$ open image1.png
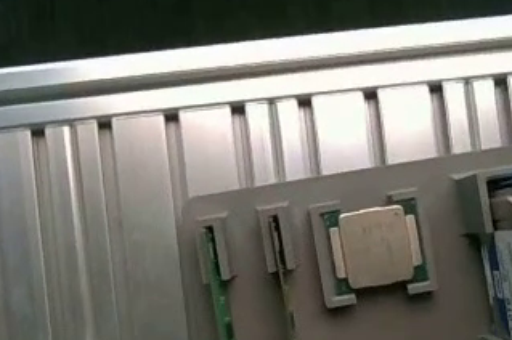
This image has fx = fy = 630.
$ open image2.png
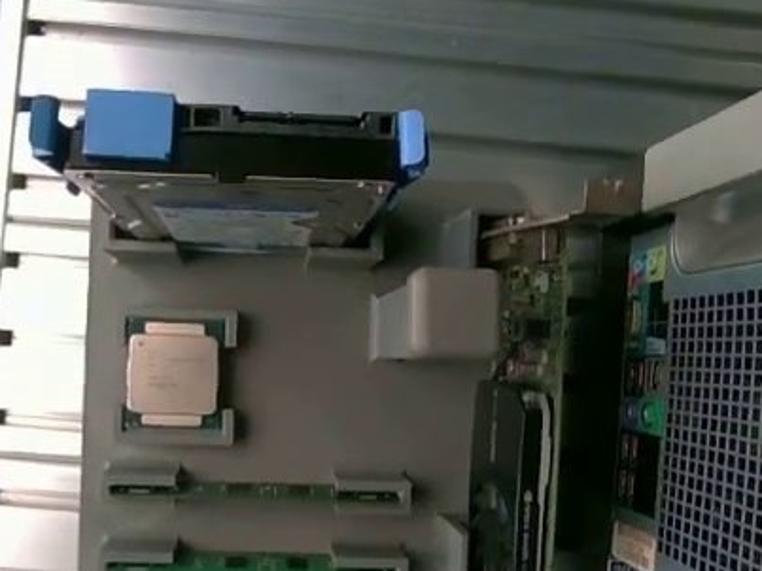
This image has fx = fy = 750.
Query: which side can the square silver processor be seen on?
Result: left
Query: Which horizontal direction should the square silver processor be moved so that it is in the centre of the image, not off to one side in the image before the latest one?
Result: left
